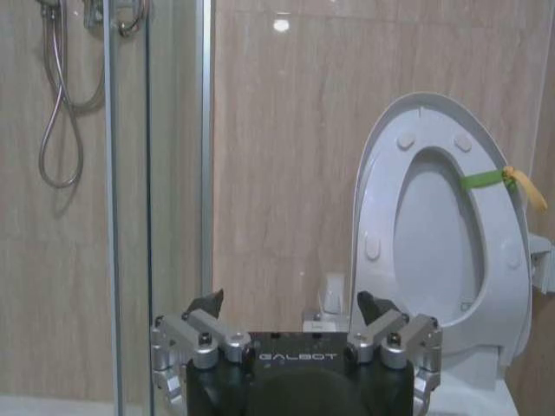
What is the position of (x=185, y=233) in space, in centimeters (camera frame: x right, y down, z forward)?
(-28.9, 5.2, 86.6)

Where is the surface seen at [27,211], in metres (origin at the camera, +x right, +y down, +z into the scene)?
(-0.875, 0.003, 0.973)

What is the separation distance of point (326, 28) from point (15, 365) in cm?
139.5

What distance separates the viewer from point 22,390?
1012mm

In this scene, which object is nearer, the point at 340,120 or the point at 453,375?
the point at 453,375

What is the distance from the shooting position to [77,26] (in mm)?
923

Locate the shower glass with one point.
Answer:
(156, 199)

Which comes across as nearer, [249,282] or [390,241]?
[390,241]

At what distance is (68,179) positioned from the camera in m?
0.965

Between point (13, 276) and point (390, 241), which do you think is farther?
point (13, 276)

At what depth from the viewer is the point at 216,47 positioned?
0.912 metres

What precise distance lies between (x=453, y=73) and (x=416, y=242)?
1.688 ft

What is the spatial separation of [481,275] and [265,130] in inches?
26.58

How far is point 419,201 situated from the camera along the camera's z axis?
682 millimetres

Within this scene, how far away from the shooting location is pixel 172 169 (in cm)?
76.7

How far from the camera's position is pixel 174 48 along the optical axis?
748mm

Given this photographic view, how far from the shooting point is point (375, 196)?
639 mm

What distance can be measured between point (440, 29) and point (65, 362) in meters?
1.548
